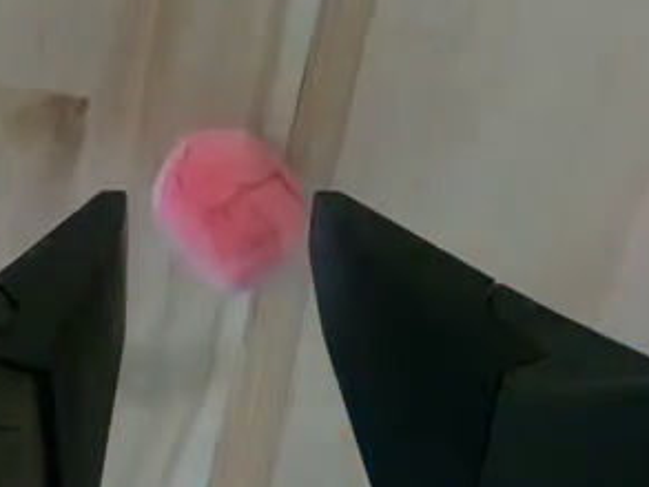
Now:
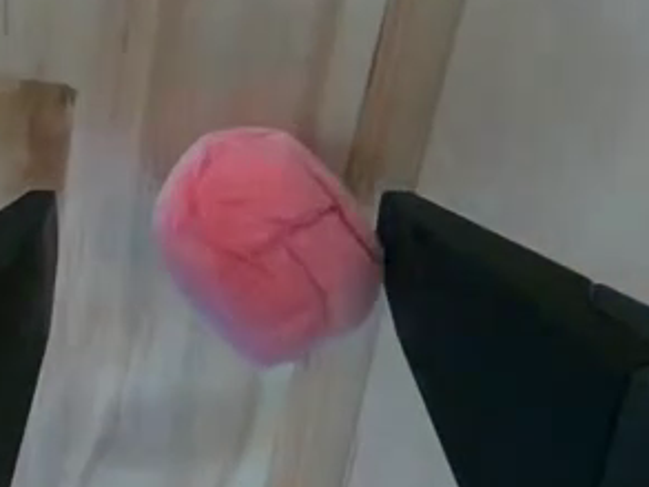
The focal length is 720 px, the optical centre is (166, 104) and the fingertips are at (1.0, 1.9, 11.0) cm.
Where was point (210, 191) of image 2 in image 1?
[191, 175]
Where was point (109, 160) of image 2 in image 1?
[112, 152]
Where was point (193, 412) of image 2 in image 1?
[170, 354]
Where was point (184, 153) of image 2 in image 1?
[173, 150]
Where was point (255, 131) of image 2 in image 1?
[223, 132]
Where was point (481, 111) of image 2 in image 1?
[380, 120]
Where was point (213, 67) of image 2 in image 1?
[190, 85]
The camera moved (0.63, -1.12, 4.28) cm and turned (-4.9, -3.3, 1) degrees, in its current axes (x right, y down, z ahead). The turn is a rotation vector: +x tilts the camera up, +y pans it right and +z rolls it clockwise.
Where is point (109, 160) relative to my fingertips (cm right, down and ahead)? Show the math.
Match in image 1: (112, 152)
Lens distortion: small
With the camera's turn undone = (112, 152) rotated by (4.9, 3.3, -1) degrees = (154, 91)
Parallax in y = 91 - 160 = -69 px
Pixels from centre = 91 - 104 = -13 px
Depth = (focal length · move down - pixels from centre · move ahead) / parallax = (720 · (-1.12) - (-13) · 4.28) / (-69) = (-806.4 - (-55.64)) / (-69) = -750.76 / (-69) = 10.9 cm
Right of the camera = (x - centre x) · depth / focal length = (109 - 166) · 10.9 / 720 = -0.9 cm
Down from the camera = (y - centre y) · depth / focal length = (160 - 104) · 10.9 / 720 = 0.8 cm
Offset = (right, down, depth) - fingertips = (-0.9, 0.8, 10.9) - (1.0, 1.9, 11.0) = (-1.9, -1.1, -0.1) cm
Between the fingers? maybe
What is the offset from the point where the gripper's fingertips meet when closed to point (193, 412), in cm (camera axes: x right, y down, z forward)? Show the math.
Match in image 1: (170, 354)
Lens distortion: small
With the camera's turn undone = (170, 354) rotated by (4.9, 3.3, -1) degrees = (215, 287)
Parallax in y = 287 - 412 = -125 px
Pixels from centre = 287 - 104 = 183 px
Depth = (focal length · move down - pixels from centre · move ahead) / parallax = (720 · (-1.12) - 183 · 4.28) / (-125) = (-806.4 - 783.24) / (-125) = -1589.64 / (-125) = 12.7 cm
Right of the camera = (x - centre x) · depth / focal length = (193 - 166) · 12.7 / 720 = 0.5 cm
Down from the camera = (y - centre y) · depth / focal length = (412 - 104) · 12.7 / 720 = 5.4 cm
Offset = (right, down, depth) - fingertips = (0.5, 5.4, 12.7) - (1.0, 1.9, 11.0) = (-0.5, 3.5, 1.7) cm
Between the fingers? no
